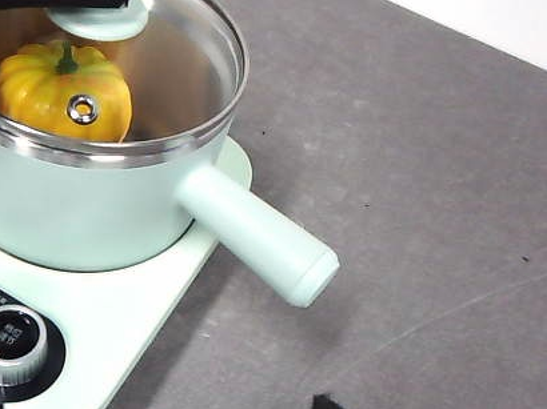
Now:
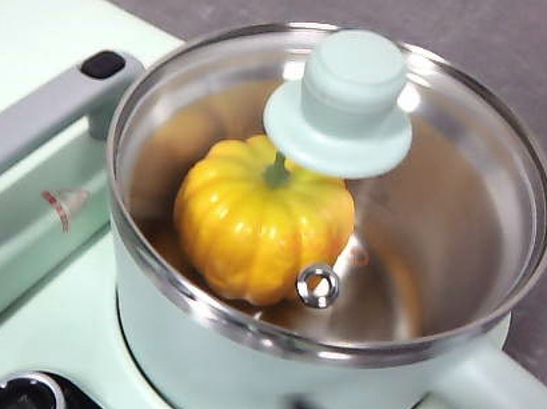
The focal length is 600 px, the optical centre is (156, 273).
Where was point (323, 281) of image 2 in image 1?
[86, 106]
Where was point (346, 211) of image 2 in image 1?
[122, 93]
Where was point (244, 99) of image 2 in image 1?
hidden
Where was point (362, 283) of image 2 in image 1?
hidden
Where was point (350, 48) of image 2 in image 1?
out of view
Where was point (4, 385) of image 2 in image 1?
out of view
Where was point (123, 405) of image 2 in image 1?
out of view
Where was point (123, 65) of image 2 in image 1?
out of view
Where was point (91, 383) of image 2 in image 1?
out of view
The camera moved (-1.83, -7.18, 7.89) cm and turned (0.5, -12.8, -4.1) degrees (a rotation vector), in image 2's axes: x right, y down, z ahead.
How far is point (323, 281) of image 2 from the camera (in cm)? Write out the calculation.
In image 1: (86, 106)
Lens distortion: small
Corrected for the turn = (86, 106) rotated by (-0.5, 12.8, 4.1) degrees = (232, 112)
Shift in y = 112 − 281 = -169 px
Pixels from centre = 112 − 273 = -161 px
Depth = (focal length × move down − pixels from centre × move ahead) ÷ shift = (600 × (-7.18) − (-161) × 7.89) ÷ (-169) = (-4308 − (-1270.29)) ÷ (-169) = -3037.71 ÷ (-169) = 18.0 cm
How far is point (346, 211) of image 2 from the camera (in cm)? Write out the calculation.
In image 1: (122, 93)
Lens distortion: small
Corrected for the turn = (122, 93) rotated by (-0.5, 12.8, 4.1) degrees = (270, 99)
Shift in y = 99 − 211 = -112 px
Pixels from centre = 99 − 273 = -174 px
Depth = (focal length × move down − pixels from centre × move ahead) ÷ shift = (600 × (-7.18) − (-174) × 7.89) ÷ (-112) = (-4308 − (-1372.86)) ÷ (-112) = -2935.14 ÷ (-112) = 26.2 cm
